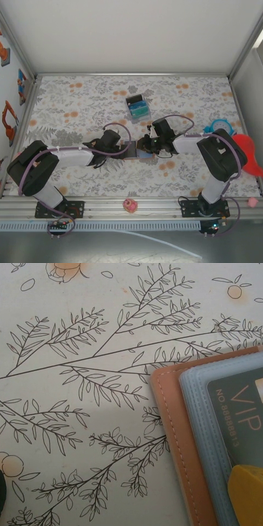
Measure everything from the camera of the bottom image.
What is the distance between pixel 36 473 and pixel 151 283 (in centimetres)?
10.8

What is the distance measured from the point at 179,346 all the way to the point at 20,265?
0.089 metres

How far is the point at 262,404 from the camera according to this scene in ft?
0.351

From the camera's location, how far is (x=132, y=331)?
0.378ft

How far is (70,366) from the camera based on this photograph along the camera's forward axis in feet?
0.349

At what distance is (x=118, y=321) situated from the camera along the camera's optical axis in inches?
4.52

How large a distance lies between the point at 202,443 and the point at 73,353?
0.233 ft

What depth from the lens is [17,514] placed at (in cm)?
9.3

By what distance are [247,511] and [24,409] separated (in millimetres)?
97

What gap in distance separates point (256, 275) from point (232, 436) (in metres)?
0.095

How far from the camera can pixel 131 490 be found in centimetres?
10.3

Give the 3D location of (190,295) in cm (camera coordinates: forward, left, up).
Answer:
(12.5, -3.1, 5.3)

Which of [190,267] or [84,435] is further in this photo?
[190,267]

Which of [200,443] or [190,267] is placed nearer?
[200,443]

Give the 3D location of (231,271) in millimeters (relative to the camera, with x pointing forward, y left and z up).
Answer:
(132, -55, 68)

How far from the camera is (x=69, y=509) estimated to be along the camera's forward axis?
0.318 feet

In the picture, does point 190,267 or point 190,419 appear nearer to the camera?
point 190,419

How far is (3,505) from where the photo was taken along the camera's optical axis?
91mm

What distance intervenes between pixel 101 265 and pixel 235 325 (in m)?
0.077

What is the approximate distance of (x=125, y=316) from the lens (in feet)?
0.380

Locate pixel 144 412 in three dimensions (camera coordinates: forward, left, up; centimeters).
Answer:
(11.0, -0.6, -0.8)
